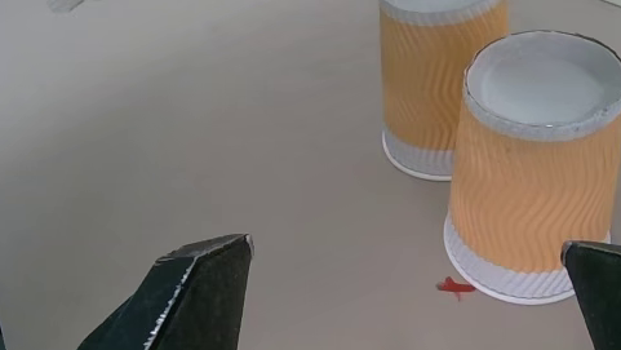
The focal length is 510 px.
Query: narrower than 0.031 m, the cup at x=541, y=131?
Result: No.
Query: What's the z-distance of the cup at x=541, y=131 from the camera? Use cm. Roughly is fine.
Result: About 16 cm.
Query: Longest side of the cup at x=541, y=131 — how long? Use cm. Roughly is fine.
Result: 11 cm end to end.
